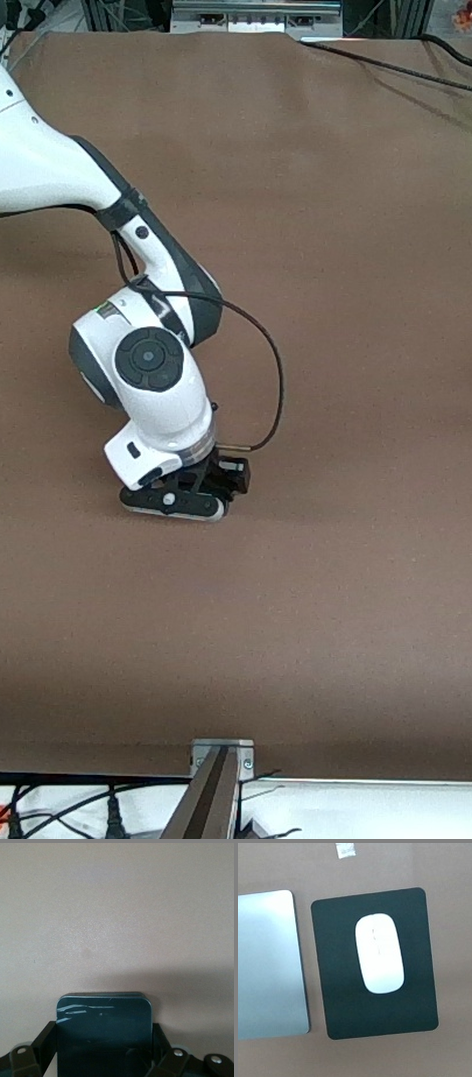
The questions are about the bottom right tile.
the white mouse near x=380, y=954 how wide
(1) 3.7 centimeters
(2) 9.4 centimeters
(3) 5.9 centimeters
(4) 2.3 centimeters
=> (3)
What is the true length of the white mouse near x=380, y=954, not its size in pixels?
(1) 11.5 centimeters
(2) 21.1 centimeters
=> (1)
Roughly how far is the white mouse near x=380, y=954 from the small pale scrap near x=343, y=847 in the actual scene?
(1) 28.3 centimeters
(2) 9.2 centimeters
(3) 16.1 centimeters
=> (3)
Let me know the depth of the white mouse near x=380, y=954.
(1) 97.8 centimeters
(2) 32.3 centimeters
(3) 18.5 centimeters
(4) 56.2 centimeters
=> (4)
